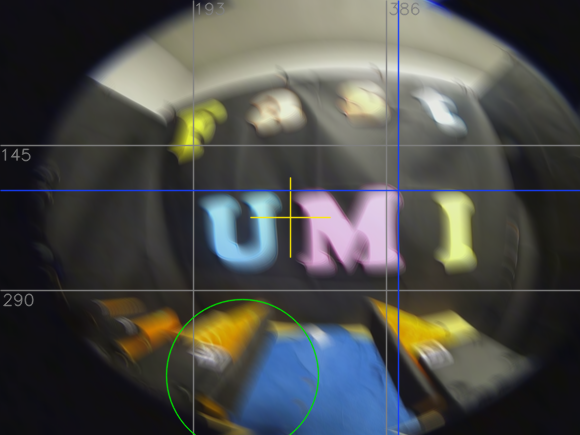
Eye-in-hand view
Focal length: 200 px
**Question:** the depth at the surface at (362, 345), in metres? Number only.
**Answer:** 0.485

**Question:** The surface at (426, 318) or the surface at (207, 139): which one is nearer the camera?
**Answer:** surface at (426, 318)

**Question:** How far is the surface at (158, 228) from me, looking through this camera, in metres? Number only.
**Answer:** 0.830

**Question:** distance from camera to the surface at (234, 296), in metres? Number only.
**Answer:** 0.775

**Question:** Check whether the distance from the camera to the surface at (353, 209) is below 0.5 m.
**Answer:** No

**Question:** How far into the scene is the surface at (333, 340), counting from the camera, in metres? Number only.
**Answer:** 0.547

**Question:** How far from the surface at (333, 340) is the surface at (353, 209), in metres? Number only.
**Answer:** 0.538

